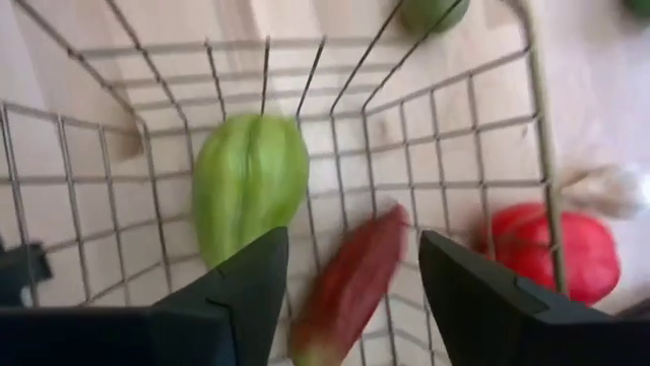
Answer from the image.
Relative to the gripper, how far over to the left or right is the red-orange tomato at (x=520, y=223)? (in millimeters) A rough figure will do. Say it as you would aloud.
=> Right: one hundred twenty-eight millimetres
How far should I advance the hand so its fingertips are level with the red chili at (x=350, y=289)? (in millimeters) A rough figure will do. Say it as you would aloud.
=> Seventy-three millimetres
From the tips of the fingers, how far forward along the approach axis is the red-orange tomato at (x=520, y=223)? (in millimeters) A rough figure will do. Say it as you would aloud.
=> One hundred fifteen millimetres
